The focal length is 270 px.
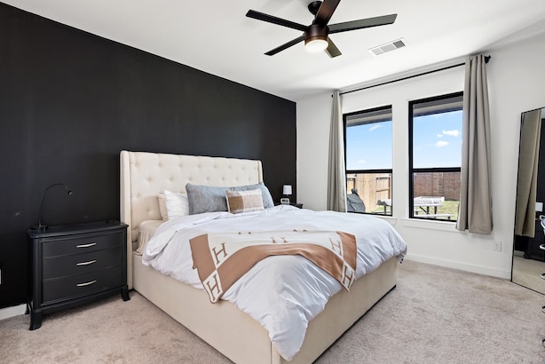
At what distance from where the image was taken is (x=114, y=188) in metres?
2.87

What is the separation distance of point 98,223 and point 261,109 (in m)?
3.01

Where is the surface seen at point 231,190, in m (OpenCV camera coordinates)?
(-0.50, 0.10, 3.27)

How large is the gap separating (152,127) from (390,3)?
108 inches

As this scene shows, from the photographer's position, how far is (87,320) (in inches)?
86.6

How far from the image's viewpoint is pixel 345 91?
4590 millimetres

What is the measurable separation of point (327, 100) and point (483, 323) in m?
3.74

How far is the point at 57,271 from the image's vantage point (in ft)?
7.12

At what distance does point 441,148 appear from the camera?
3860 mm

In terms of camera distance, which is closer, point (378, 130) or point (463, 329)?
point (463, 329)

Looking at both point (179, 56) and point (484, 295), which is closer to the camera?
point (484, 295)

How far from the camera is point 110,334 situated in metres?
2.00

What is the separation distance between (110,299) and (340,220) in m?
2.34

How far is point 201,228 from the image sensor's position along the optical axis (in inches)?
86.5

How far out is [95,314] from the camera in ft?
7.50

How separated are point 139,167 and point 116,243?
842mm

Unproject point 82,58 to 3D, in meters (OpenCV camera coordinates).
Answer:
(-1.91, -1.24, 2.67)

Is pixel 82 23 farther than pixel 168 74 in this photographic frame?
No

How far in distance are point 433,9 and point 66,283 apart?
3956mm

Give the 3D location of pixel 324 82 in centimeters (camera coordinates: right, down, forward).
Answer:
(81, -157, 424)

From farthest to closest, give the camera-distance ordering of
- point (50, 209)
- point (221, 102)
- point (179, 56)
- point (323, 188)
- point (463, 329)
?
1. point (323, 188)
2. point (221, 102)
3. point (179, 56)
4. point (50, 209)
5. point (463, 329)

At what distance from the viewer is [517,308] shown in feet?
7.93

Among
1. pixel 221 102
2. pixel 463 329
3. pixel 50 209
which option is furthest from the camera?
pixel 221 102
